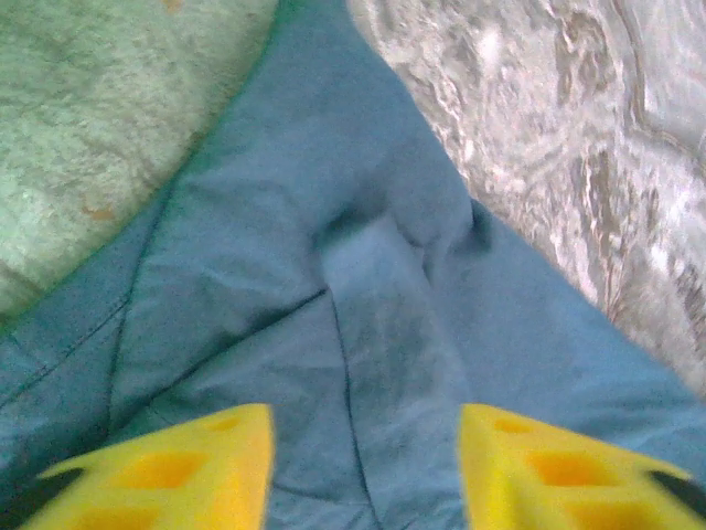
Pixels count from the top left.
From the hand's current position, the cloth located at (317, 271) is to the left.
The camera sees the cloth located at (317, 271) at a depth of 0.175 meters.
